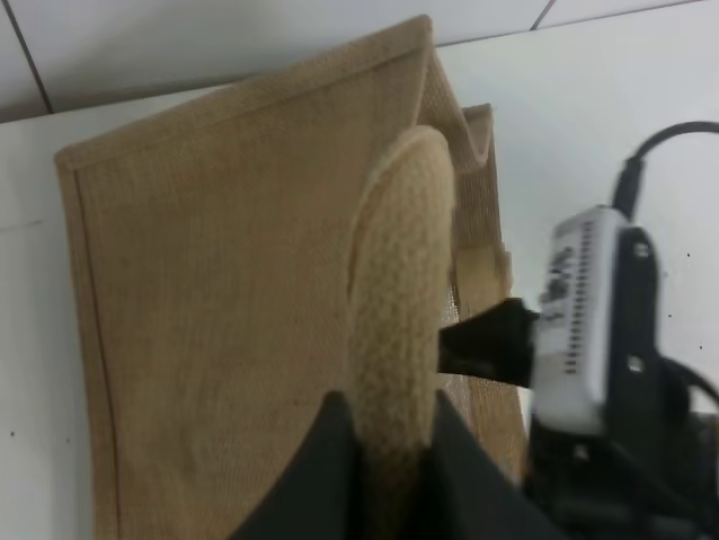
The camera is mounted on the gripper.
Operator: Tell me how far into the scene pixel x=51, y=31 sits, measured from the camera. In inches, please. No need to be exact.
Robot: 17 in
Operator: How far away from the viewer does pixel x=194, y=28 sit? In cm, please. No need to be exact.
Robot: 48 cm
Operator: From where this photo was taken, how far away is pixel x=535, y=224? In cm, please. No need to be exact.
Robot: 56 cm
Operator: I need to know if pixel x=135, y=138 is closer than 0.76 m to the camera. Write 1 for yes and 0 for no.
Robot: 1
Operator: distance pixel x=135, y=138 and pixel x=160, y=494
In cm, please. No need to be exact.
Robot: 23 cm
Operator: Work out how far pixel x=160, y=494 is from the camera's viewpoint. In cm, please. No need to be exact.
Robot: 44 cm
